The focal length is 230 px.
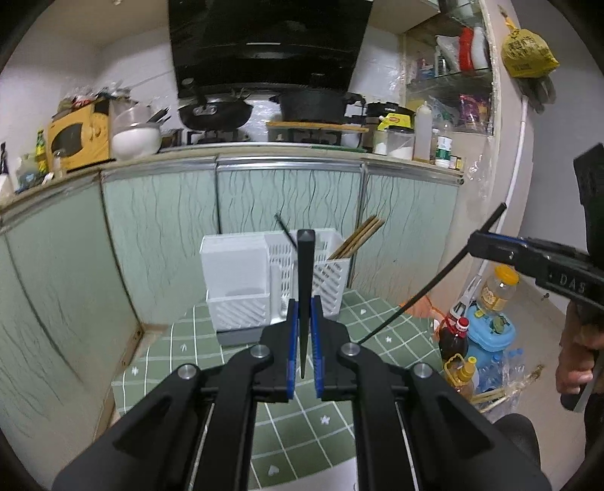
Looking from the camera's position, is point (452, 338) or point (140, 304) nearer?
point (452, 338)

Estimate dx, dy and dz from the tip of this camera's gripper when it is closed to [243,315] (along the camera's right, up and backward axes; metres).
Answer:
(-0.098, -0.076, -0.242)

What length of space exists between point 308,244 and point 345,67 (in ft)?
3.896

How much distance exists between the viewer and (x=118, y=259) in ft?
2.251

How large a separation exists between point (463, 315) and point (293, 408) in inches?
31.67

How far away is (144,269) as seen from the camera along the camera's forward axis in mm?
723

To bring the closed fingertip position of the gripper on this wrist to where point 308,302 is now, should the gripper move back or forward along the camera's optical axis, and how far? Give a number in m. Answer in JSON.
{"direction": "back", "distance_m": 0.021}

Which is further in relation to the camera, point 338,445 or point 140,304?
point 140,304

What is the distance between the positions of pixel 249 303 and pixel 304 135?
0.808 m

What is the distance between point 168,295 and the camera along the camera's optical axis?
78.6cm

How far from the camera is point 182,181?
61.8 cm

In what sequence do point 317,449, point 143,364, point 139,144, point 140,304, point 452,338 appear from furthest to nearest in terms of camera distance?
point 140,304
point 452,338
point 139,144
point 143,364
point 317,449

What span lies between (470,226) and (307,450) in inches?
34.77

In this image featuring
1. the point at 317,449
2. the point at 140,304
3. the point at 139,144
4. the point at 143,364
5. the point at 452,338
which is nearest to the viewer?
the point at 317,449

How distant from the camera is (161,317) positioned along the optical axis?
0.834 meters

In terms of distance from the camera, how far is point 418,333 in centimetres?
42.7

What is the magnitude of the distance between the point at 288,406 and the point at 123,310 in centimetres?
82.5

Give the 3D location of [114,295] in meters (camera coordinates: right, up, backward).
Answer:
(-0.721, -0.174, -0.667)

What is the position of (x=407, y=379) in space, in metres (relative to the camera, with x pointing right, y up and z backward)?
(0.036, -0.044, -0.065)

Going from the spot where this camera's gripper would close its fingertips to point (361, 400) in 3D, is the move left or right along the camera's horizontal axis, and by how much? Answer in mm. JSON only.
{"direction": "right", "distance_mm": 18}

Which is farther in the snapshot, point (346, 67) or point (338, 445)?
point (346, 67)

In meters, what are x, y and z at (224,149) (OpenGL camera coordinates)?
(-0.227, 0.298, -0.614)

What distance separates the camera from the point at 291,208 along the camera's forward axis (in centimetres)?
71.0

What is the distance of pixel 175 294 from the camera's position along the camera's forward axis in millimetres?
788

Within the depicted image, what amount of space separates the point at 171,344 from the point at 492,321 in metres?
1.073

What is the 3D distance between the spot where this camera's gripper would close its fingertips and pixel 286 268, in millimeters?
231

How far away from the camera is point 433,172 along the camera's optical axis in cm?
70.4
